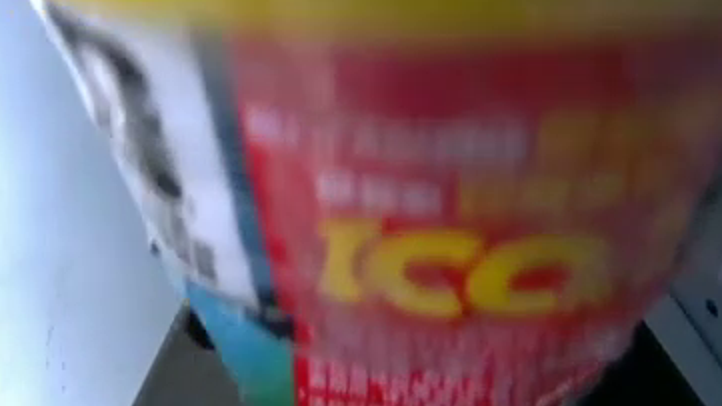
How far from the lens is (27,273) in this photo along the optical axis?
26.3 centimetres

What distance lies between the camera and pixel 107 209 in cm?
28.0

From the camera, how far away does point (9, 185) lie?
290 millimetres

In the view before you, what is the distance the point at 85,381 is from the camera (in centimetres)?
23.6

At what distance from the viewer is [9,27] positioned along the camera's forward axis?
1.169 feet

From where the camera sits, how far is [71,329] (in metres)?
0.247

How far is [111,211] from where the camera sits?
280mm

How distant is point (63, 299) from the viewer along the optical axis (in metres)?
0.255
